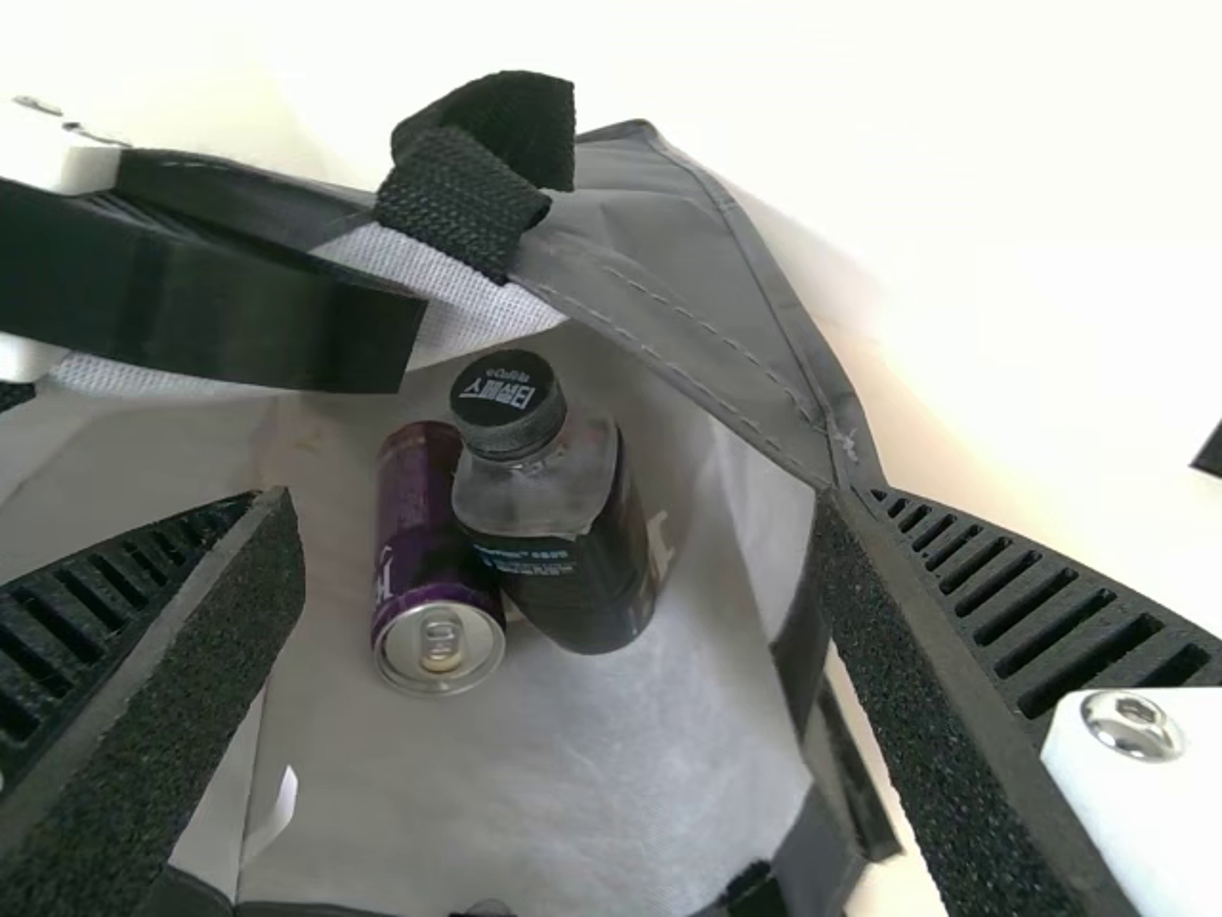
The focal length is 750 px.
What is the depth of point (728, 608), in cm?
37.3
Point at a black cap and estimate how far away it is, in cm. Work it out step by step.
Position in the image: (506, 400)
Edges: (459, 429), (556, 380)
Apparent span = √((556 − 459)² + (429 − 380)²) = 109 px
True span ≈ 3.7 cm
Depth = focal length × true span / apparent span = 750 × 3.7 / 109 = 25.5 cm
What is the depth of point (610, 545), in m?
0.297
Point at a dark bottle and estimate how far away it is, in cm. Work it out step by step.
Position in the image: (545, 495)
Edges: (465, 526), (630, 480)
Apparent span = √((630 − 465)² + (526 − 480)²) = 171 px
True span ≈ 6.6 cm
Depth = focal length × true span / apparent span = 750 × 6.6 / 171 = 28.9 cm
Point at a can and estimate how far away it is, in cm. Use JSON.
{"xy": [440, 616], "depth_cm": 32.1}
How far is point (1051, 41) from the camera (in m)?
0.288
